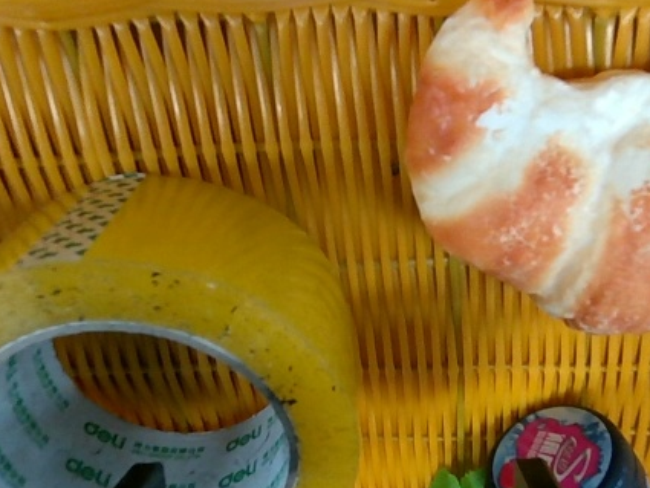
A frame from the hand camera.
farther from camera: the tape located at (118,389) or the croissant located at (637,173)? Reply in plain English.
The tape, it's more distant.
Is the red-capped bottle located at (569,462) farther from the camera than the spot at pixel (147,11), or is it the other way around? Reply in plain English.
The red-capped bottle located at (569,462), I'd say.
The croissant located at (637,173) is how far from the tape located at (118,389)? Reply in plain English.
Looks like 16.9 centimeters.
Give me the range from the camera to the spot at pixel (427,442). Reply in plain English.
Estimated at 21.2 centimeters.
